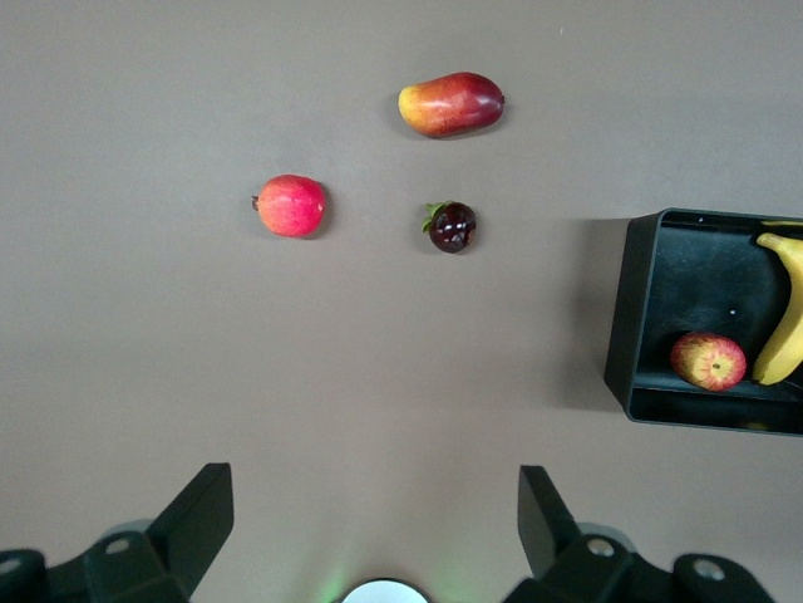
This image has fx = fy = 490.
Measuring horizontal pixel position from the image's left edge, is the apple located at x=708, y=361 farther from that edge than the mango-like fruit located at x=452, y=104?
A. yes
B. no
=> A
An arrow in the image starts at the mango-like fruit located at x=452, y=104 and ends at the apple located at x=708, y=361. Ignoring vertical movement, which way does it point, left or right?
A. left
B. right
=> B
